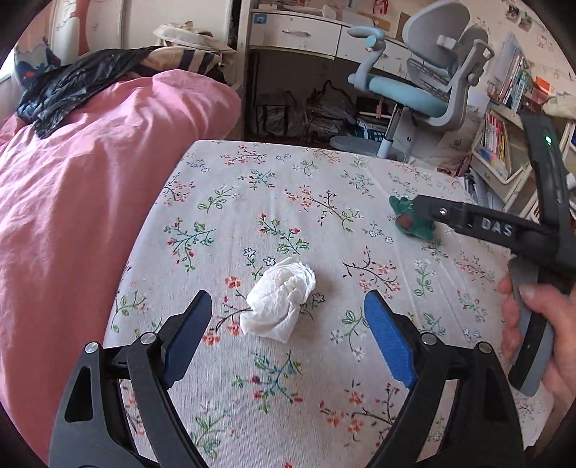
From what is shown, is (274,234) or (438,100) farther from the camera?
(438,100)

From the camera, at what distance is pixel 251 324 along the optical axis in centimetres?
12.4

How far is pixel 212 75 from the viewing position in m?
0.56

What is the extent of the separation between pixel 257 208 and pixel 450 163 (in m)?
1.01

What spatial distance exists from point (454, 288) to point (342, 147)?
2.902 ft

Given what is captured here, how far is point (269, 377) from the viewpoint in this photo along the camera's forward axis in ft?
0.36

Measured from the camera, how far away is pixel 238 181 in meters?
0.23

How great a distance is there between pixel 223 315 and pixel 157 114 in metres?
0.32

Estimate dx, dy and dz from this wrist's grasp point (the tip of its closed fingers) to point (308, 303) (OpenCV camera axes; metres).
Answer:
(0.015, 0.014, 0.019)

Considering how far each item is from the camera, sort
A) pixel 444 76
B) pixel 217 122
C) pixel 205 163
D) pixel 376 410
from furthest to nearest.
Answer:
pixel 444 76, pixel 217 122, pixel 205 163, pixel 376 410

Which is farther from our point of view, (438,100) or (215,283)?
(438,100)

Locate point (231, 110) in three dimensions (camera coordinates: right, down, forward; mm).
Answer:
(-125, -280, 435)

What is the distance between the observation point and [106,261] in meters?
0.13

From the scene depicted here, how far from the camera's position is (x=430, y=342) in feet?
0.21

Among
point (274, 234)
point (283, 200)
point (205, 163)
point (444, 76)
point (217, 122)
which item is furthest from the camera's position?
point (444, 76)

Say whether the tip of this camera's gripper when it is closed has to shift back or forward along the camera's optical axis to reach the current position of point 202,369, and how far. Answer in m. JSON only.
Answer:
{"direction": "back", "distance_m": 0.024}

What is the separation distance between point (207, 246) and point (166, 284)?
1.81 inches

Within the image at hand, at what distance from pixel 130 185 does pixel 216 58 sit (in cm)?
55.3

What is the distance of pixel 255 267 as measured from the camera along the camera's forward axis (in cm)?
16.4

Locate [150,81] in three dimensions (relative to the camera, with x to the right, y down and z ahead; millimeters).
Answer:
(-311, -349, 344)

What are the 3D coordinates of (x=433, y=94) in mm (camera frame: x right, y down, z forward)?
(490, -467, 508)

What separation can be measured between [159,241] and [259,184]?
0.389ft

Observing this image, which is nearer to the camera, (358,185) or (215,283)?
(215,283)

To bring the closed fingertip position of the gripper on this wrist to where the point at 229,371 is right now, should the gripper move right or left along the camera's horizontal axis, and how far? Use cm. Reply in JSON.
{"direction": "left", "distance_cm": 3.3}

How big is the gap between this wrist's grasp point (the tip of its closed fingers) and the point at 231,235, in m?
0.07

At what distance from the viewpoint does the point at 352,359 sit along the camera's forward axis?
4.87 inches

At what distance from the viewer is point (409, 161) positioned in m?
0.86
